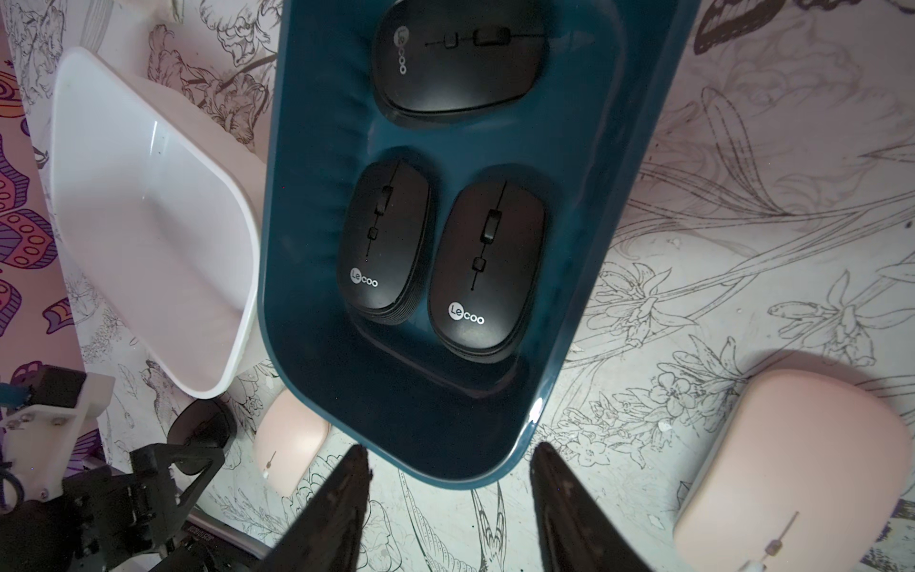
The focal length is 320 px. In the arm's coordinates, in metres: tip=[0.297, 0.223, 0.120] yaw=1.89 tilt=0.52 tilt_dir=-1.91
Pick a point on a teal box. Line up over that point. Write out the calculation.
Teal box: at (313, 277)
Going straight down, the gripper lands at: (523, 349)
Error right in the picture ≈ -0.133 m
Error up in the picture ≈ 0.034 m
Picture right, in the arm's axes = (cos(yaw), sin(yaw)) = (cos(1.89), sin(1.89)) = (-0.314, 0.949)
Picture up, in the arm's axes = (-sin(yaw), cos(yaw)) = (-0.949, -0.314)
Move = error right · picture right + error up · picture up = -0.133 · (-0.314, 0.949) + 0.034 · (-0.949, -0.314) = (0.009, -0.137) m
Goal = tip + move = (0.297, 0.223) + (0.009, -0.137) = (0.306, 0.086) m
Length of the move = √(0.009² + (-0.137)²) = 0.137 m
Lined up to begin with (within 0.02 m)? 0.137 ≥ 0.02, so no
